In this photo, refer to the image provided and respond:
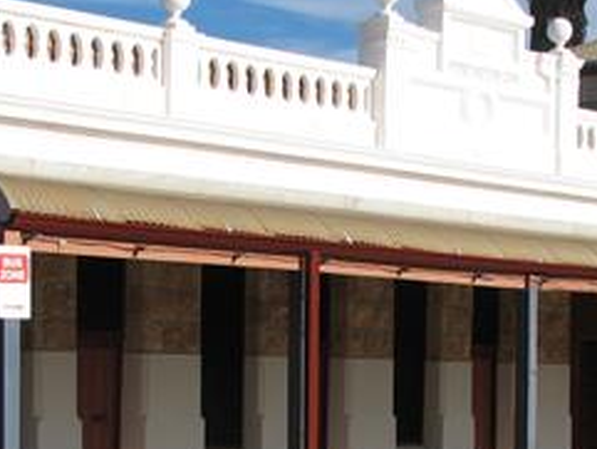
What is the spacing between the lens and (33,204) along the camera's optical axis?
1147 cm

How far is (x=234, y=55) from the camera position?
1812cm

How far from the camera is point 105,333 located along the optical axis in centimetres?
1775

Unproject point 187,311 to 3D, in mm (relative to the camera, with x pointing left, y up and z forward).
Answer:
(1081, -842, 18109)

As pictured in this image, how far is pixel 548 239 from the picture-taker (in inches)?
668

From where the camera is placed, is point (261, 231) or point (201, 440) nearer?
point (261, 231)

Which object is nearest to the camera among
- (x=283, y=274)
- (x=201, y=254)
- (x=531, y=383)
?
(x=201, y=254)

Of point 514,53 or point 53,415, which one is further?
point 514,53

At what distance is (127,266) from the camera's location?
58.2 ft

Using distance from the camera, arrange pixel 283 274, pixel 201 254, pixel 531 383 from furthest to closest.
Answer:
pixel 283 274, pixel 531 383, pixel 201 254

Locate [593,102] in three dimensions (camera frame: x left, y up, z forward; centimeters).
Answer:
(-589, 242, 3717)

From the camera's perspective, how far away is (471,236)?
15793 mm

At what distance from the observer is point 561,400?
22765mm

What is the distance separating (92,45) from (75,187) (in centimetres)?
455

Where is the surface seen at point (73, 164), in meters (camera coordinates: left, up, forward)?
(1.96, 0.52, 16.33)

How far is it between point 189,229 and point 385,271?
2307mm

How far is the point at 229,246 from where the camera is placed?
42.0 feet

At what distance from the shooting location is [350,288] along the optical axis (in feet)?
64.9

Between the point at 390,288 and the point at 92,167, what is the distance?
4981mm

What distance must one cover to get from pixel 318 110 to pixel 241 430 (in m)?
3.34

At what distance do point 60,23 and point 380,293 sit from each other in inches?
211

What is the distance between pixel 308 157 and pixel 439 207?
7.09 feet

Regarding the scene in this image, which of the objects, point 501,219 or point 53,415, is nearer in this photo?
point 53,415
